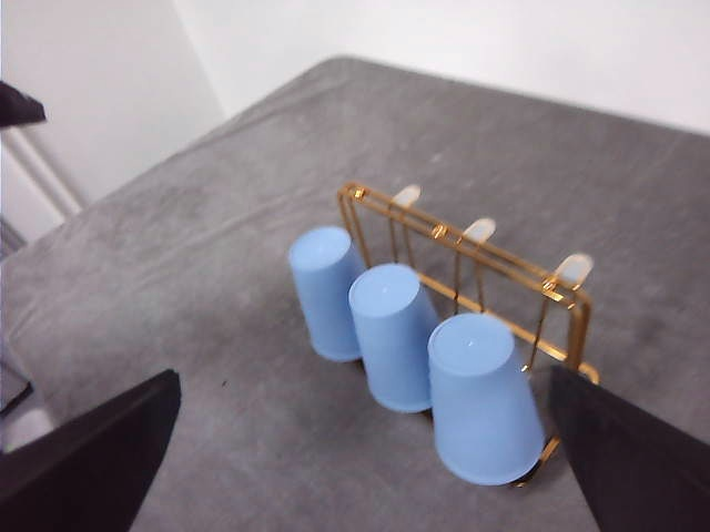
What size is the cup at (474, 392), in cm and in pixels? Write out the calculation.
Real size ≈ 12.4 cm
Edge pixels: (451, 317), (503, 484)
Apparent size = √((503 − 451)² + (484 − 317)²) = 175 px
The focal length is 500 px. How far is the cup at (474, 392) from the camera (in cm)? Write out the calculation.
Depth = focal length × real size / apparent size = 500 × 12.4 / 175 = 35.4 cm
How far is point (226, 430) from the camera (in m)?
0.495
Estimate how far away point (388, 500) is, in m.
0.418
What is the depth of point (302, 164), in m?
0.792
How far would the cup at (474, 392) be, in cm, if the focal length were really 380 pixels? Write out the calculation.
Depth = focal length × real size / apparent size = 380 × 12.4 / 175 = 26.9 cm
